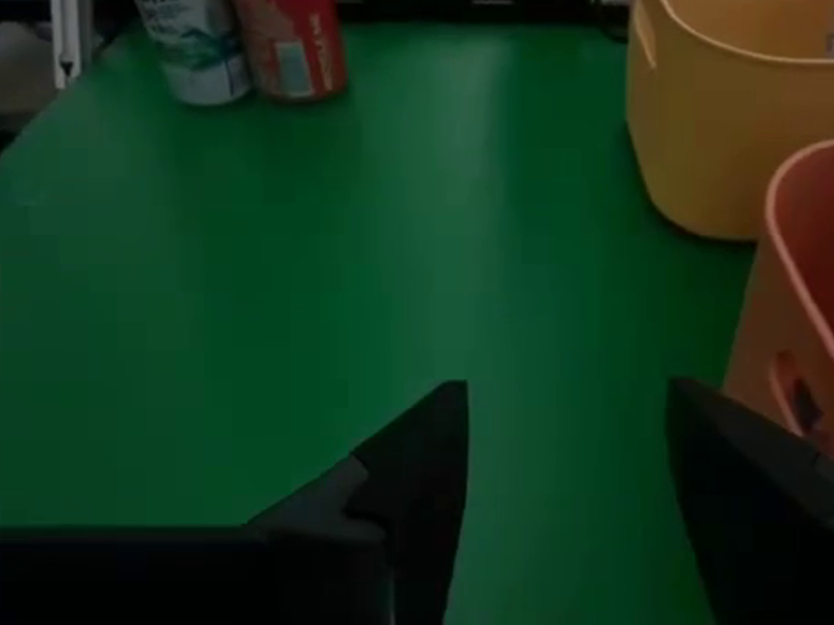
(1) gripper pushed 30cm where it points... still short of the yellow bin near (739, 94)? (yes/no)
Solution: no
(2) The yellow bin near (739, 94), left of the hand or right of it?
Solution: right
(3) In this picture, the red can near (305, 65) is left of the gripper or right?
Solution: left
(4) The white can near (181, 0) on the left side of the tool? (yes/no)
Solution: yes
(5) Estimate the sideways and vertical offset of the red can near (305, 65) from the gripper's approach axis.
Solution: left 14.4cm, up 6.7cm
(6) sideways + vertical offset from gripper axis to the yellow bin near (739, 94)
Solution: right 9.7cm, up 5.1cm
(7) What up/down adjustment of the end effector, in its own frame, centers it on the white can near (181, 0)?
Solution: up 10.4cm
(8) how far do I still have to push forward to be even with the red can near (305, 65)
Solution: 33.4cm
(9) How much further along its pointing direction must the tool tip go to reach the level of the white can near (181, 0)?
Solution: 30.1cm
